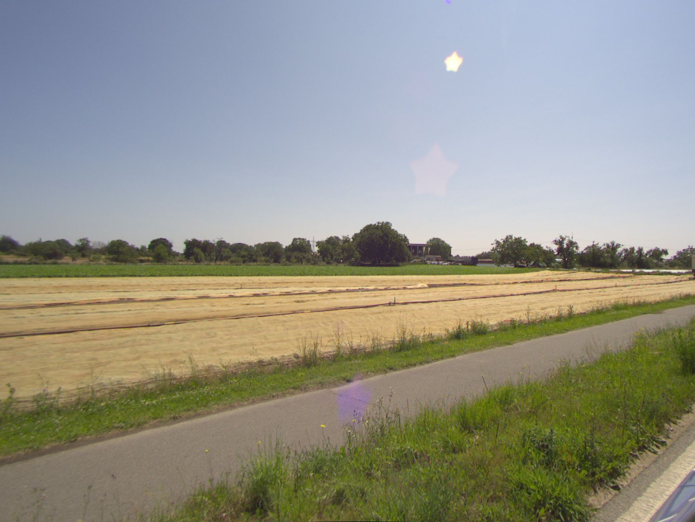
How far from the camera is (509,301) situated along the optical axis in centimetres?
2571

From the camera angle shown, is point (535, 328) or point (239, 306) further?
point (239, 306)

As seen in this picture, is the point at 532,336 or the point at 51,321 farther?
the point at 51,321

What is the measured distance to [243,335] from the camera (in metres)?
13.6

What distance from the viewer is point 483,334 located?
38.9 feet

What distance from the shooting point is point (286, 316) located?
697 inches

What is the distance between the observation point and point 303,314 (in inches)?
731

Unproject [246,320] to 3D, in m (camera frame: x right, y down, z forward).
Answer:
(-3.89, 2.22, 16.93)

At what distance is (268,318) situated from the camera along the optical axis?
17154 millimetres

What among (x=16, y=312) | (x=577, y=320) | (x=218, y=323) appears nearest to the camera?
(x=577, y=320)

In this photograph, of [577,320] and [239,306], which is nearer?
[577,320]

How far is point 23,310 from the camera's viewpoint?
63.5 feet

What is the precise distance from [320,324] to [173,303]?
35.6ft

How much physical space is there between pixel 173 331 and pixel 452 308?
12408 millimetres

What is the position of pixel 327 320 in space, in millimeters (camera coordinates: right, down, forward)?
(-725, 2161, 16227)

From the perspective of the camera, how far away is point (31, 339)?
1255 centimetres

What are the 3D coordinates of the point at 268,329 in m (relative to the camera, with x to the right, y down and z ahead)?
(-2.57, 2.18, 14.27)

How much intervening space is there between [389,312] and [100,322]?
11.3m

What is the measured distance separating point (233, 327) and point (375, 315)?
5.74 meters

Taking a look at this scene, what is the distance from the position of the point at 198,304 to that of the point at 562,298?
21.6 m

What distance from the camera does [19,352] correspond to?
10.7 meters

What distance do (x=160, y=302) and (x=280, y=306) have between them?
6390 mm

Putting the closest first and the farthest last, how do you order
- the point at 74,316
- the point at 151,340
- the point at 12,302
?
the point at 151,340, the point at 74,316, the point at 12,302
